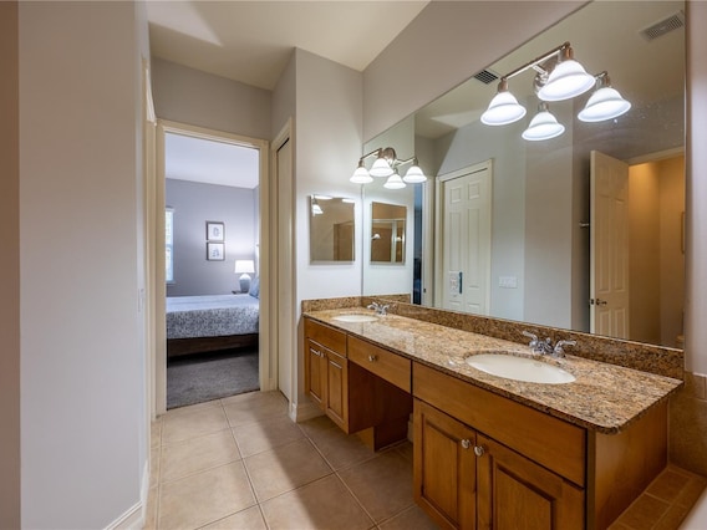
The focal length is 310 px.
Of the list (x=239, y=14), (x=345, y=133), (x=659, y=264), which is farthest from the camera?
(x=345, y=133)

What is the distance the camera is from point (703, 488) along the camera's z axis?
0.85 metres

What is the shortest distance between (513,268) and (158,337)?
8.77 ft

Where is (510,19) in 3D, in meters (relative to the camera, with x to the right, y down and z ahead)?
(0.77, -1.19, 1.44)

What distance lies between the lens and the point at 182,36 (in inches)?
90.9

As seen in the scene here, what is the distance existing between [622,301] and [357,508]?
154cm

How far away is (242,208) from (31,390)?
587 centimetres

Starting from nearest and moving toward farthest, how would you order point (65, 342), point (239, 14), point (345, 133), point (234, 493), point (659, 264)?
point (659, 264) < point (65, 342) < point (234, 493) < point (239, 14) < point (345, 133)

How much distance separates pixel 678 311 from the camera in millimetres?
975

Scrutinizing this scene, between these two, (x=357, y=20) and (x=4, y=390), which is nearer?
(x=4, y=390)

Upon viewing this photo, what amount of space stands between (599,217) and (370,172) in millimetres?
1509

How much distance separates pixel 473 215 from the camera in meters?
1.81

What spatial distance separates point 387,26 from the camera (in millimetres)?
2136

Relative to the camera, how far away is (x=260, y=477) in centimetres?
179

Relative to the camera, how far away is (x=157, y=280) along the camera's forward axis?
2590 mm

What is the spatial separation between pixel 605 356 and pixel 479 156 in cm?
118

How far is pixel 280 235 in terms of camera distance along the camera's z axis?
289cm

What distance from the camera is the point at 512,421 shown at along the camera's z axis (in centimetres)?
90

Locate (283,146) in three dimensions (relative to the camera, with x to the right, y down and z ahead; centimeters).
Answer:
(-63, -108, 284)

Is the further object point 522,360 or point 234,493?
point 234,493

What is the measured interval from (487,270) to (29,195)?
2.03m

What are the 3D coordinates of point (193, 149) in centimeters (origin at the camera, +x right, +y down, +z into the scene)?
(-229, -166, 458)
